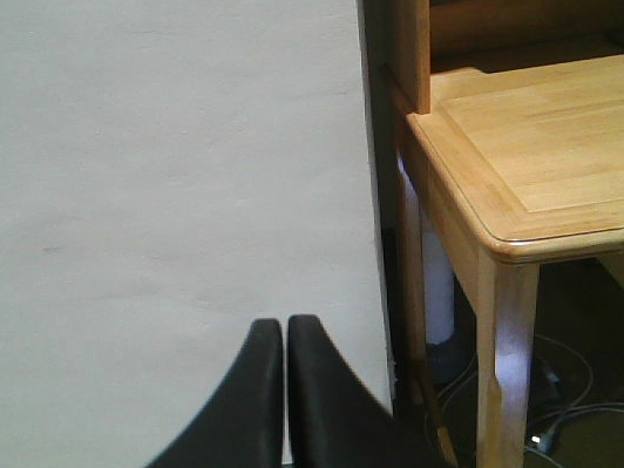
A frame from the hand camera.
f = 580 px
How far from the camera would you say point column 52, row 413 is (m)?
0.946 metres.
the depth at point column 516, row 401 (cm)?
61.8 centimetres.
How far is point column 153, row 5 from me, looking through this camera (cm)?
64.1 centimetres.
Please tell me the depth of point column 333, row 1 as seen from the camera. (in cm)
65.5 centimetres.
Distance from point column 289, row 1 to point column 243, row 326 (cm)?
47.5 centimetres.
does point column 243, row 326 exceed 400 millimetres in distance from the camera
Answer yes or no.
Yes.
